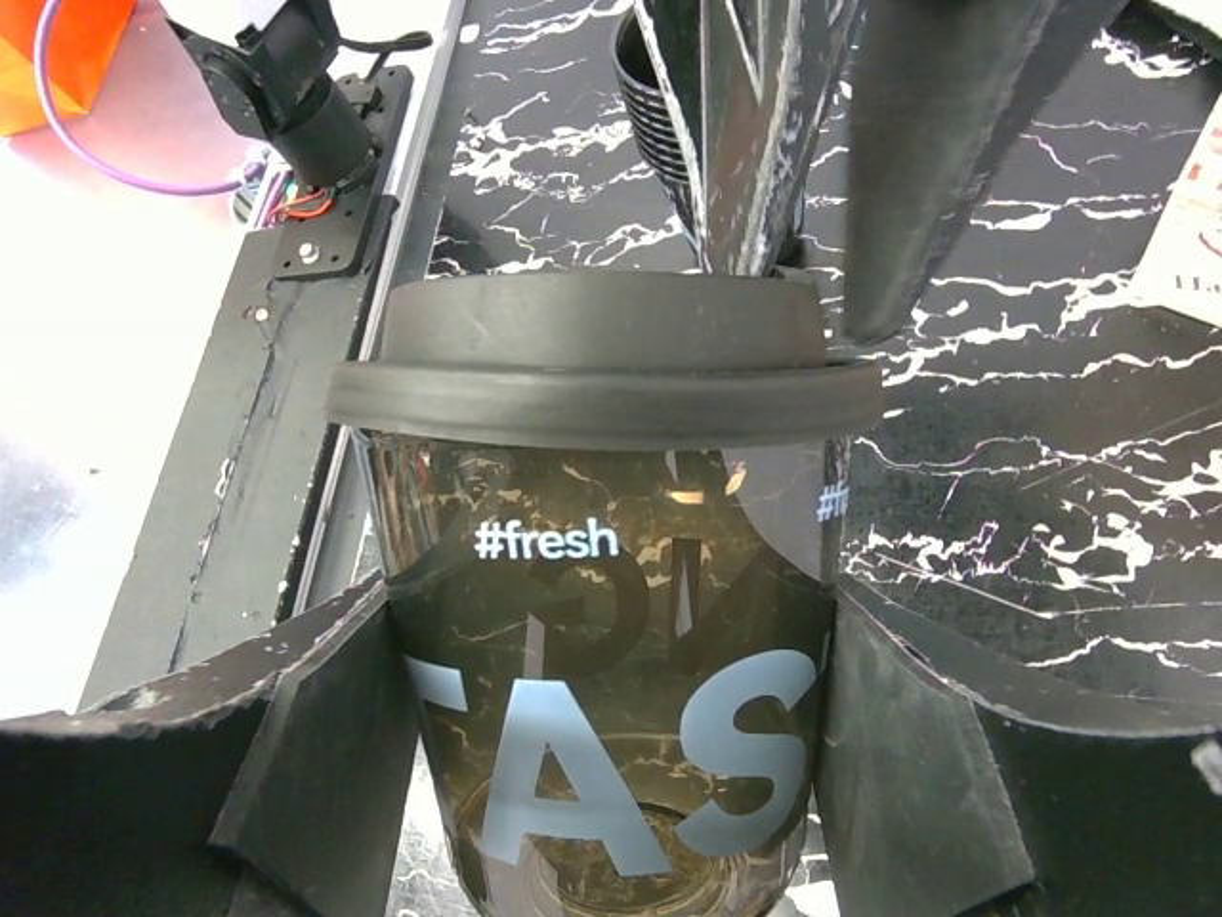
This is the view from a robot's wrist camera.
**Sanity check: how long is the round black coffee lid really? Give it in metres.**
0.061

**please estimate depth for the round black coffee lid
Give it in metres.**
0.090

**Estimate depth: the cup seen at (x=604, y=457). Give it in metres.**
0.090

